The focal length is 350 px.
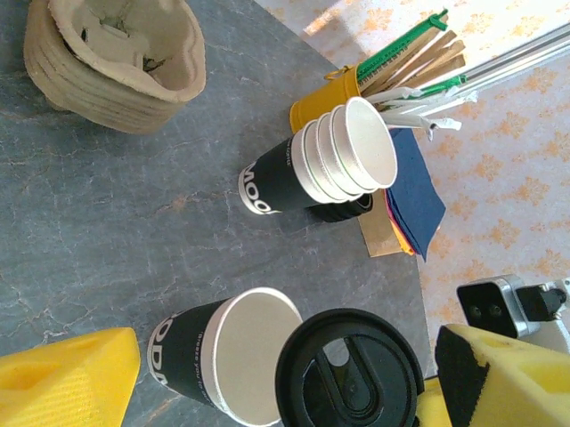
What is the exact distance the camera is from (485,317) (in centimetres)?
24.5

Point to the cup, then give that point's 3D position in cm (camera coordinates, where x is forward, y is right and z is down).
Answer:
[214,356], at (20.6, -3.9, 8.4)

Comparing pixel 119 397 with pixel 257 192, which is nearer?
pixel 119 397

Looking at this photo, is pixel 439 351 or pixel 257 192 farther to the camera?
pixel 257 192

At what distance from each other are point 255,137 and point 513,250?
0.551 m

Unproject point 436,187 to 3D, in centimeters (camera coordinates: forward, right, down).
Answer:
(78.7, 35.2, -6.1)

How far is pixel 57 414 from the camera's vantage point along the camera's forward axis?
0.209ft

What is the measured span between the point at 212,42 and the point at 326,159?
0.241m

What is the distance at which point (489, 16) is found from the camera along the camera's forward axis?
0.615 meters

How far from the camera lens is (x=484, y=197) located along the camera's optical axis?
71.6 centimetres

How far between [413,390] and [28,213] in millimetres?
281

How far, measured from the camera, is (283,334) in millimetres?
252

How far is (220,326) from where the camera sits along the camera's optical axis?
0.703ft

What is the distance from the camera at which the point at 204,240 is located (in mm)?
354

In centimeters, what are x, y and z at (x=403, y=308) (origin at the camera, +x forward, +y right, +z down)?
(63.5, 22.2, 17.1)

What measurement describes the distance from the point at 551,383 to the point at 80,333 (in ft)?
0.914

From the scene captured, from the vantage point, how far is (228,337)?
21.9cm

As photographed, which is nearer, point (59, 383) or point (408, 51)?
point (59, 383)
